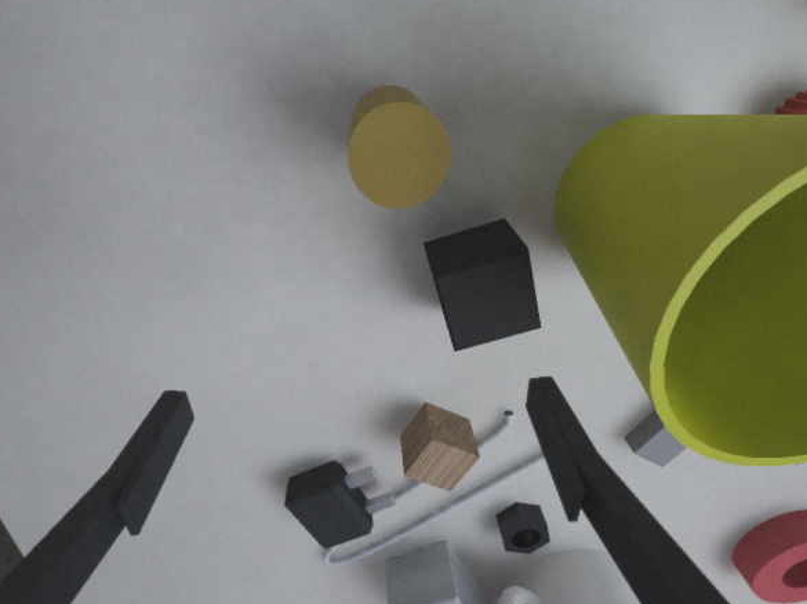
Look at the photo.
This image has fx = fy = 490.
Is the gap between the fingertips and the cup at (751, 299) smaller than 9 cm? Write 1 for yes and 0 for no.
0

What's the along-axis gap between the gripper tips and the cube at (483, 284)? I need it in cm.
5.6 cm.

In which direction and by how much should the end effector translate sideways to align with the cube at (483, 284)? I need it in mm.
My estimate is 41 mm to the right.

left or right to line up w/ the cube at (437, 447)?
From what I can see, right.

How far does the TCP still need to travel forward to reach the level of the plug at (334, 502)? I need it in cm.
Something like 6.5 cm.

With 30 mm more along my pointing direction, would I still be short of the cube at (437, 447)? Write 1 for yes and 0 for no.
1

